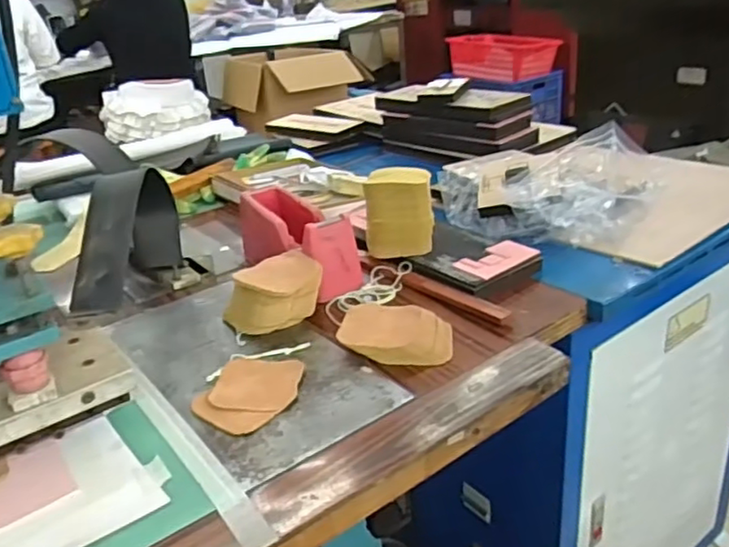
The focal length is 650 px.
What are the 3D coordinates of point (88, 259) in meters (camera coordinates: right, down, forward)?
(-0.291, -0.015, 0.682)

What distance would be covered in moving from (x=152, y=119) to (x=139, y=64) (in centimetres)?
22.4

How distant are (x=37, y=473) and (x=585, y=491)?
2.130 ft

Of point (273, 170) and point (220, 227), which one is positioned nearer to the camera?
point (220, 227)

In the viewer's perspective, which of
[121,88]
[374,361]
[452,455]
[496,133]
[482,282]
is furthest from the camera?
[121,88]

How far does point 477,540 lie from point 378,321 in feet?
1.745

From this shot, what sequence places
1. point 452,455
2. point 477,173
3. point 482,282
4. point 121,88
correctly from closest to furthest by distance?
1. point 452,455
2. point 482,282
3. point 477,173
4. point 121,88

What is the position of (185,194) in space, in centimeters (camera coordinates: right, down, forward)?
(-30.5, -13.4, 110.1)

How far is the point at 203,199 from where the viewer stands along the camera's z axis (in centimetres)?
111.0

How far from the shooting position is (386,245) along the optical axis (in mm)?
802

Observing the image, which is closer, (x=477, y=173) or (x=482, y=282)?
(x=482, y=282)

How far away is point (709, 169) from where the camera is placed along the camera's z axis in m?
0.925

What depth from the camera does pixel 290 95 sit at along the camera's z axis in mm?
2359

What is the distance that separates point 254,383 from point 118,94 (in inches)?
80.31

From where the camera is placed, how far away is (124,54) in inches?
93.14

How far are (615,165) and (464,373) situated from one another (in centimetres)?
39.1

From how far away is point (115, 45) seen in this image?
236.9cm

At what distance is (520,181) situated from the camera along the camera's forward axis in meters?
0.837

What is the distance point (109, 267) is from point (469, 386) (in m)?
0.382

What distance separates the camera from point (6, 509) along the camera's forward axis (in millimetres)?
499

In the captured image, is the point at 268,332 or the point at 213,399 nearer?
the point at 213,399

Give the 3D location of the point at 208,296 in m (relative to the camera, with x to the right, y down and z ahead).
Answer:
(-0.196, 0.029, 0.817)

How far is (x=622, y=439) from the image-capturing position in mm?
891
